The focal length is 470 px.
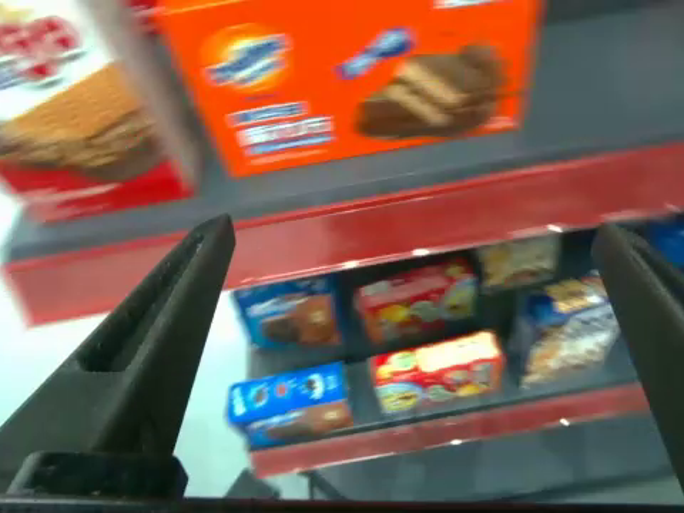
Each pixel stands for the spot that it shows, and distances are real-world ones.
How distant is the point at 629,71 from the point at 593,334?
0.318m

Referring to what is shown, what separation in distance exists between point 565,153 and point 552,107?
45 mm

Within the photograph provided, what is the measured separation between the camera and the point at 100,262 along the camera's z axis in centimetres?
31.8

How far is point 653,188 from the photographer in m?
0.294

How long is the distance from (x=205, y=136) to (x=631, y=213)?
0.299 m

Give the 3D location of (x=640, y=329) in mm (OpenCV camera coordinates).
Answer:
(67, 16, 99)

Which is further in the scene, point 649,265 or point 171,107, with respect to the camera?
point 171,107

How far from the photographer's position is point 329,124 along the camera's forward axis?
284 mm

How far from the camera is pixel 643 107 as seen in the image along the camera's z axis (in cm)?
29.7

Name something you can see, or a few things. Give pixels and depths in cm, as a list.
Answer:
- orange box (348, 71): 25.5 cm

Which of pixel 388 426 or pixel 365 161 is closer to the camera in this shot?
pixel 365 161

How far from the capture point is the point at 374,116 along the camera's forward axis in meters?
0.281

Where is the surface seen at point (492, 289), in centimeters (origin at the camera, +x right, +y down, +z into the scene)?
(22.4, 5.0, 67.9)

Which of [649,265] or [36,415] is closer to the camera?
[36,415]

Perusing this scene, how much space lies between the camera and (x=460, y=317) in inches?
26.73

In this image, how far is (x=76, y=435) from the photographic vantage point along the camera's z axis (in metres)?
0.071

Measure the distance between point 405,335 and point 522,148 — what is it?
446 millimetres

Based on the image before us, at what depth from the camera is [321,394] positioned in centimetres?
57.9
